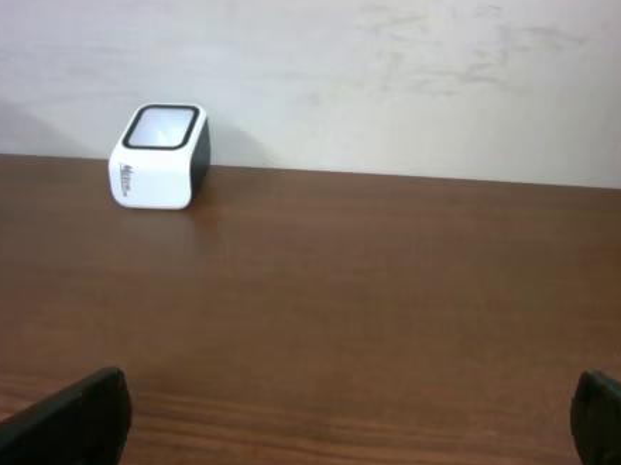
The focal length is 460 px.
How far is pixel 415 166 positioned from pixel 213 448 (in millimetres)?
449

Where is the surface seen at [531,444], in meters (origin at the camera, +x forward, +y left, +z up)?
(0.268, -0.135, -0.129)

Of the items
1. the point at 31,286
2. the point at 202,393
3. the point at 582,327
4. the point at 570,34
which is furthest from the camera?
the point at 570,34

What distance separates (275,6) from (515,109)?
0.319 meters

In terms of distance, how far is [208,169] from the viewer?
25.19 inches

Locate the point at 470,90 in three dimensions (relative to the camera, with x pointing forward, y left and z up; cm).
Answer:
(55.2, -20.0, 17.7)

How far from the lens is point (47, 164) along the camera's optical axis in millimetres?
659

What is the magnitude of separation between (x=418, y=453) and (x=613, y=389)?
0.215 metres

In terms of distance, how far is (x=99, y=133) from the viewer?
658 mm

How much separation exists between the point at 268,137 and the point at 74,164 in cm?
27.5

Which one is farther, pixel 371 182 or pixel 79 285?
pixel 371 182

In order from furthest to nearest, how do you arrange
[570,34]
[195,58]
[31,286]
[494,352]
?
[195,58]
[570,34]
[31,286]
[494,352]

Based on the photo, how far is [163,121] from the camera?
55.8 cm

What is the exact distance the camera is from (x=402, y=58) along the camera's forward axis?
21.44 inches

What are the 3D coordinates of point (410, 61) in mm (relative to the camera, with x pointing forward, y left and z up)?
(545, -122, 209)

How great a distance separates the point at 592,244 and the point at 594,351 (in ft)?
0.575

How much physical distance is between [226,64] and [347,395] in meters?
0.443

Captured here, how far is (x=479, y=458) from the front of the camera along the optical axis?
0.859ft

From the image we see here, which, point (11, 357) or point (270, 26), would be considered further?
point (270, 26)

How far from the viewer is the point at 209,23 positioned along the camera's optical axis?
22.03 inches

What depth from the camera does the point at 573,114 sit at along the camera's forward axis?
547 millimetres

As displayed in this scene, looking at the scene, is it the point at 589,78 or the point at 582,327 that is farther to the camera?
the point at 589,78

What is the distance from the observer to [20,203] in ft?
1.825
